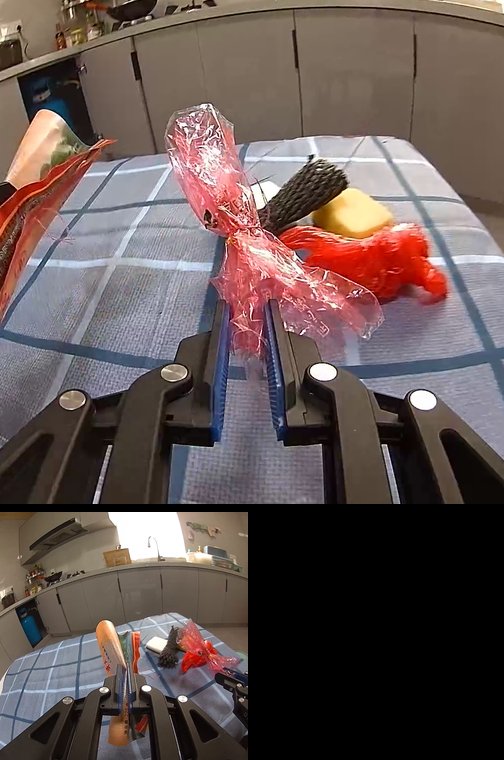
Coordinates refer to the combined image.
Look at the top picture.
**Checking: how far is the crinkled red cellophane wrapper at (220, 178) from my camera right now (metres)? Answer in JSON.**
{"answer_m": 0.149}

**How far back from the lens is the yellow sponge at (353, 211) (metres)? Answer in JSON.**
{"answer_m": 0.285}

**Can you see whether the spot at pixel (284, 254) or the spot at pixel (338, 203) is farther from the camera? Answer in JSON.**
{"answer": "spot at pixel (338, 203)"}

**What's the z-distance of the spot at pixel (227, 207) from the camera (metres)? Answer in JSON.**
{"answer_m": 0.147}

